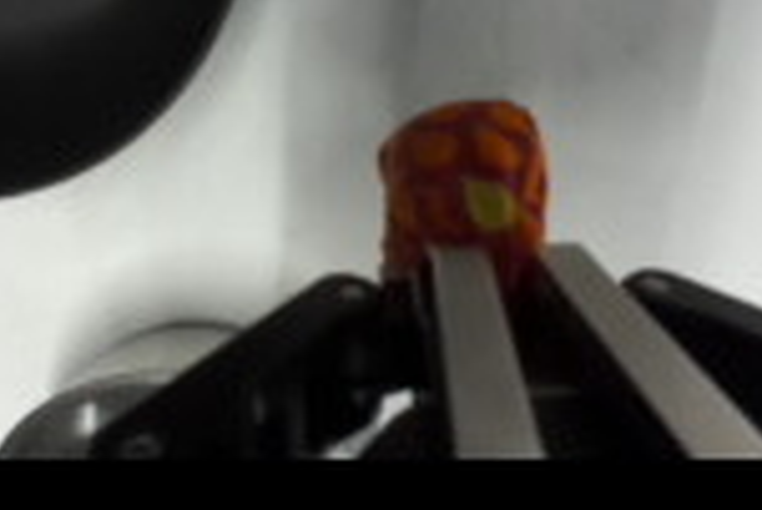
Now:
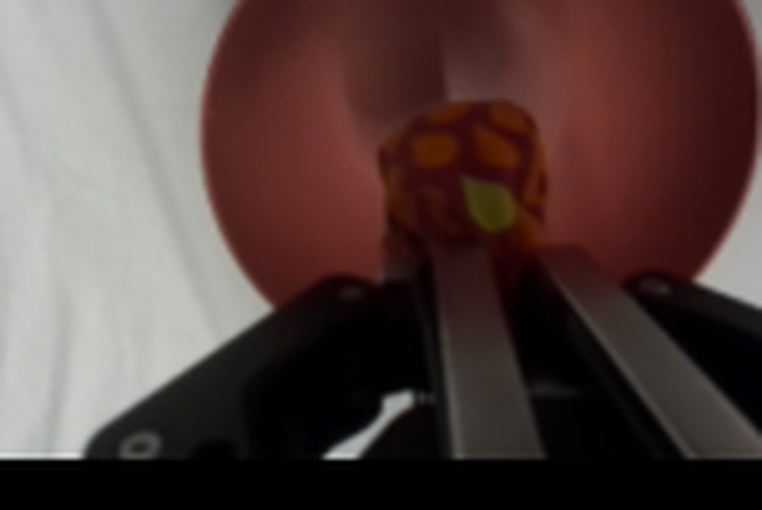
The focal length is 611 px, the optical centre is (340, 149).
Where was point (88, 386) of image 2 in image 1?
out of view
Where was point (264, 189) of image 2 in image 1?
out of view
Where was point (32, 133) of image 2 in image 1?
out of view
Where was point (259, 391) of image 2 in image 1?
on the gripper
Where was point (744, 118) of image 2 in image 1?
out of view
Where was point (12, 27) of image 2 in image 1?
out of view
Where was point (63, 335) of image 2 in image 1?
out of view
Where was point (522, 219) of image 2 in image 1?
on the gripper
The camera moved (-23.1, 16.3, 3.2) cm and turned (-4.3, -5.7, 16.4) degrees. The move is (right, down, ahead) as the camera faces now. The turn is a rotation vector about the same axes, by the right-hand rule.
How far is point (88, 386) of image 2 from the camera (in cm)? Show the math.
In image 1: out of view, so can't triangulate
Depth by eye ≈ 30.4 cm
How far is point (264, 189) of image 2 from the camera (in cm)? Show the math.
In image 1: out of view, so can't triangulate
Depth by eye ≈ 22.0 cm
